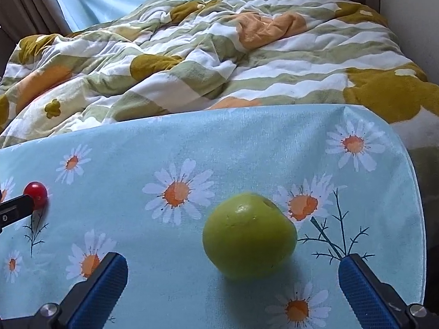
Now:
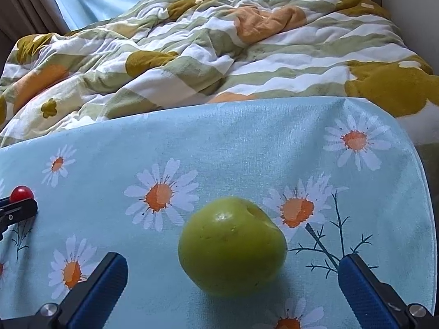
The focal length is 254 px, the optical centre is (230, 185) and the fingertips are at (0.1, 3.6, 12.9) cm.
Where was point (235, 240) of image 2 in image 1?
[255, 228]
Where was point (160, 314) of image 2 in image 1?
[180, 300]
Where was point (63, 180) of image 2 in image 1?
[78, 178]
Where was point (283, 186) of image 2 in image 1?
[290, 184]
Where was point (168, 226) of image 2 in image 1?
[186, 220]
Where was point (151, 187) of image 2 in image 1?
[169, 185]
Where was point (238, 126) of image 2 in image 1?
[248, 130]
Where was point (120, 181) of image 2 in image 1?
[137, 179]
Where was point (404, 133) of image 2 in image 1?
[398, 138]
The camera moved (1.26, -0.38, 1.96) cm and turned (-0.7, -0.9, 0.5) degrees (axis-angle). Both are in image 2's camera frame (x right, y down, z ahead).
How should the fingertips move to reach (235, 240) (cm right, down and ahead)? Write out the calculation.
Match in image 1: (255, 228)
Lens distortion: small
Corrected for the turn = (255, 228) rotated by (0.7, 0.9, -0.5) degrees = (259, 225)
Shift in x = 259 − 235 = 24 px
Pixels from centre = 259 − 230 = 29 px
Depth = (focal length × move right − pixels from centre × move ahead) / shift = (254 × 1.26 − 29 × 1.96) / 24 = (320.04 − 56.84) / 24 = 263.2 / 24 = 11.0 cm
Right of the camera = (x − centre x) × depth / focal length = (235 − 230) × 11.0 / 254 = 0.2 cm
Down from the camera = (y − centre y) × depth / focal length = (240 − 185) × 11.0 / 254 = 2.4 cm
Offset = (right, down, depth) − fingertips = (0.2, 2.4, 11.0) − (0.1, 3.6, 12.9) = (0.1, -1.2, -1.9) cm
Would the fingertips close on that exact spot? maybe
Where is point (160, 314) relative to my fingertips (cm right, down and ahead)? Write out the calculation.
Match in image 1: (180, 300)
Lens distortion: too large to triangulate
Estimated depth ≈ 13.9 cm
Right of the camera ≈ -4.4 cm
Down from the camera ≈ 8.0 cm
Offset = (right, down, depth) − fingertips = (-4.4, 8.0, 13.9) − (0.1, 3.6, 12.9) = (-4.5, 4.4, 1.0) cm
Would the fingertips close on that exact spot? no
